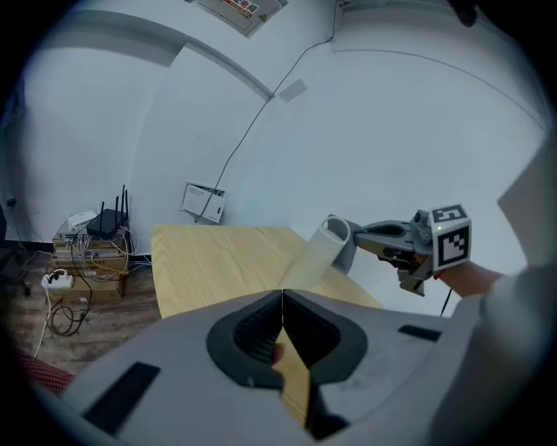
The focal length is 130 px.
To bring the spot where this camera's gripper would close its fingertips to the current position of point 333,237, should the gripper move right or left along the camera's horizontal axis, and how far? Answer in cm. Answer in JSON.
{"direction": "right", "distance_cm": 8.8}

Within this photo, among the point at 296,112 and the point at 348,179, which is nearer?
the point at 348,179

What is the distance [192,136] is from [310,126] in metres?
0.681

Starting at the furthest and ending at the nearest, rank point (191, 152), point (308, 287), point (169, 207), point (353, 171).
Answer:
point (169, 207) → point (191, 152) → point (353, 171) → point (308, 287)

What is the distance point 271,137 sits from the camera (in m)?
0.812

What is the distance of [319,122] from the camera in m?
0.605

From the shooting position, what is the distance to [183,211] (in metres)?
0.819

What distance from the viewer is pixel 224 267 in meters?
0.277

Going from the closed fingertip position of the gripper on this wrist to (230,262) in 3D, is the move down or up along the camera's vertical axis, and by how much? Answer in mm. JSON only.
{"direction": "down", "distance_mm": 43}

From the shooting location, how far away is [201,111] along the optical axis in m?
0.544

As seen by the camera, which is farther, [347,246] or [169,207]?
[169,207]

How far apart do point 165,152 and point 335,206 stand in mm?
951

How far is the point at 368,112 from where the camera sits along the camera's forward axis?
0.445 m

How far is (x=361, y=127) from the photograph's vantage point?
476mm

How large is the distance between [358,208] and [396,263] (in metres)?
0.377

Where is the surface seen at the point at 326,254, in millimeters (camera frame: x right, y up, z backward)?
(85, -57, -222)

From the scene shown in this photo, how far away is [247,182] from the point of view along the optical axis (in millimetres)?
958

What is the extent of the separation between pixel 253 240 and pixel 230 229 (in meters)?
0.089

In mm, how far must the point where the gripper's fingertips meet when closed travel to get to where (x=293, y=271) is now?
159

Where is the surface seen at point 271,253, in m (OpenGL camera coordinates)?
(-0.023, -0.100, -0.424)

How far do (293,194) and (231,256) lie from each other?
502mm

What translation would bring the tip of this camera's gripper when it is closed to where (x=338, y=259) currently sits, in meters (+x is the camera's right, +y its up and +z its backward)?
(0.105, -0.017, -0.125)

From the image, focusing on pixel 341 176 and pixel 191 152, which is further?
pixel 191 152

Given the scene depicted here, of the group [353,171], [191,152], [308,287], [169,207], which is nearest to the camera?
[308,287]

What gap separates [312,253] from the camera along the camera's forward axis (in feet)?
0.765

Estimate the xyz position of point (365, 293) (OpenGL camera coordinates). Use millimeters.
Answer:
(365, -300, -452)

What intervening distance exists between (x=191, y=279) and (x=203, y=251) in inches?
3.43
